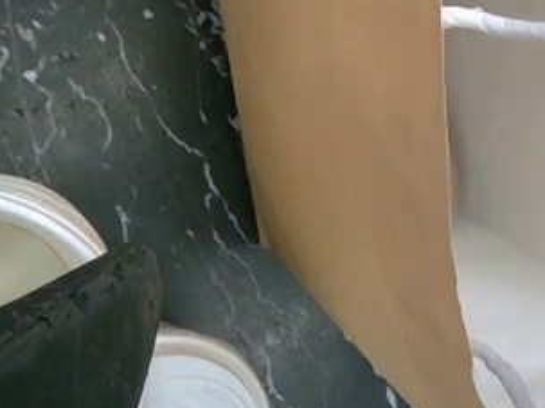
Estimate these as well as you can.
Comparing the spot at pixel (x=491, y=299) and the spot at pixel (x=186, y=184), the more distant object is the spot at pixel (x=186, y=184).
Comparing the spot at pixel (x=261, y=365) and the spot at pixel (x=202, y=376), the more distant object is the spot at pixel (x=261, y=365).
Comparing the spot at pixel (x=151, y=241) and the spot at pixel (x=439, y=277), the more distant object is the spot at pixel (x=151, y=241).
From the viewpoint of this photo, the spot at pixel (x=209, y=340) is 0.33 m away.
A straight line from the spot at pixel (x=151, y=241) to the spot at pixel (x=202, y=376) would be 0.13 m long.
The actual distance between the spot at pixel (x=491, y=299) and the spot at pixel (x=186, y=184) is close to 0.18 m.
